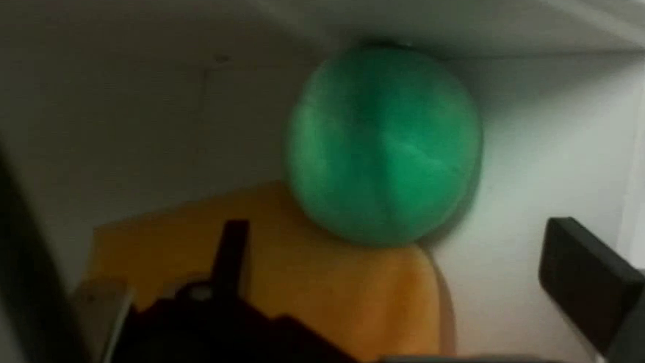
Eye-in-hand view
range to point (248, 103): 12.1 inches
camera-to-point (411, 33) distance: 6.8 inches
farther from viewpoint point (84, 195) vs point (603, 137): point (84, 195)
distance camera to point (132, 92): 12.8 inches
depth to point (507, 11): 5.3 inches
point (502, 20) camera range: 5.7 inches
